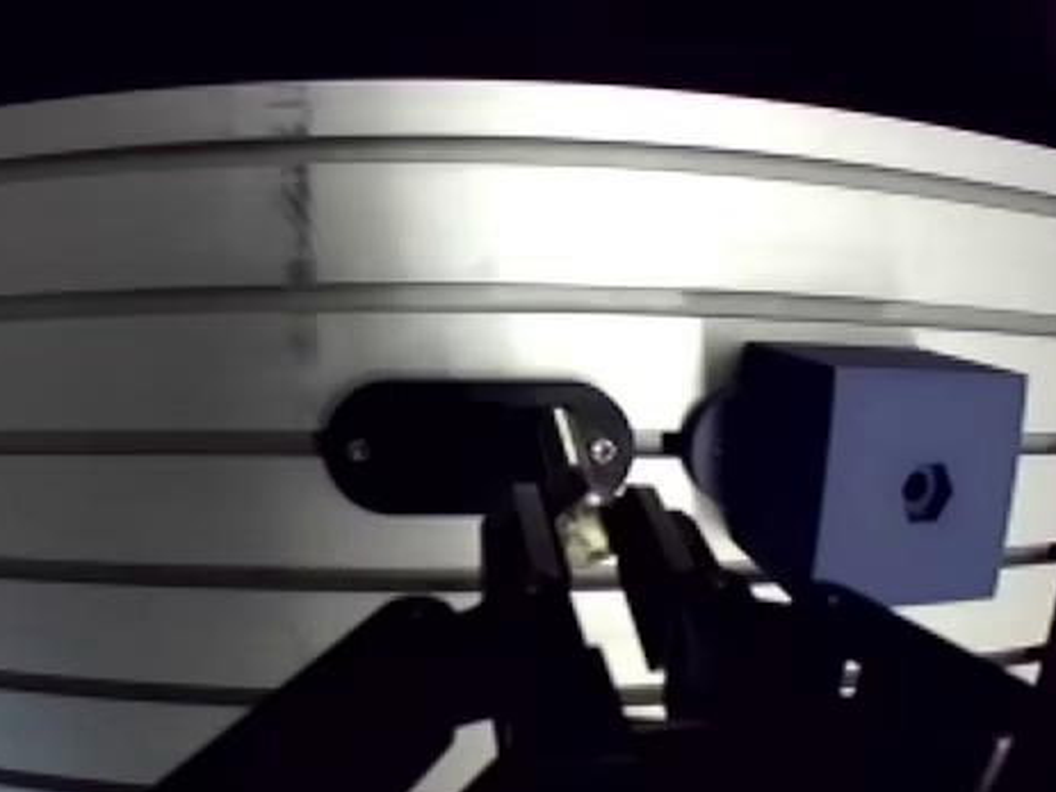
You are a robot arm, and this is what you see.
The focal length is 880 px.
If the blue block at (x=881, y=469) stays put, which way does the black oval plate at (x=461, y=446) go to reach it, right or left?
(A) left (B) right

(B)

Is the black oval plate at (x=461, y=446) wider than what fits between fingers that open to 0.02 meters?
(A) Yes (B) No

(A)

